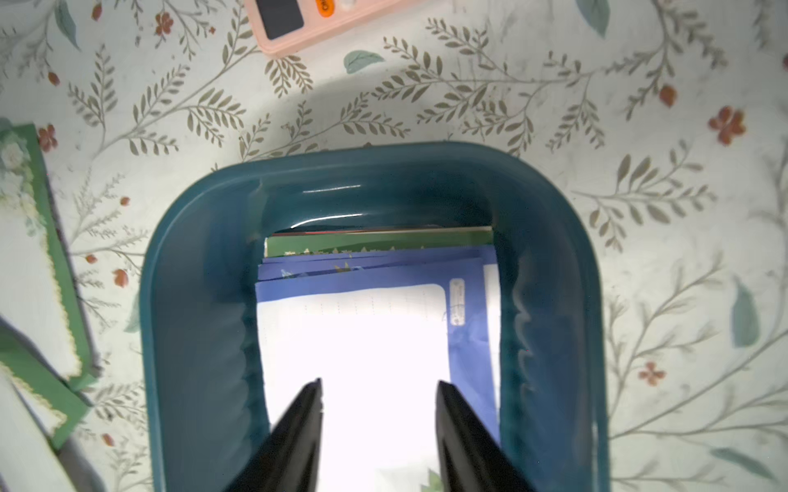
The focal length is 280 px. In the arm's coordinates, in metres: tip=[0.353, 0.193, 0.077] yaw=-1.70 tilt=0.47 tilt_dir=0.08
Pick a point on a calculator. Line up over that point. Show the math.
Calculator: at (291, 24)
Spot straight below the gripper: (395, 338)
Offset right in the image ≈ -0.056 m
Offset up in the image ≈ 0.158 m
Image right, in the arm's axes = (cos(yaw), sin(yaw)) = (cos(-1.70), sin(-1.70)) = (-0.129, -0.992)
Image up, in the arm's axes = (-sin(yaw), cos(yaw)) = (0.992, -0.129)
Move = offset right × image right + offset up × image up = -0.056 × (-0.129, -0.992) + 0.158 × (0.992, -0.129) = (0.164, 0.035) m
Target = tip + move = (0.353, 0.193) + (0.164, 0.035) = (0.517, 0.228) m
Length of the move = √(0.164² + 0.035²) = 0.168 m
Lined up before moving (within 0.02 m)? 0.168 ≥ 0.02, so no
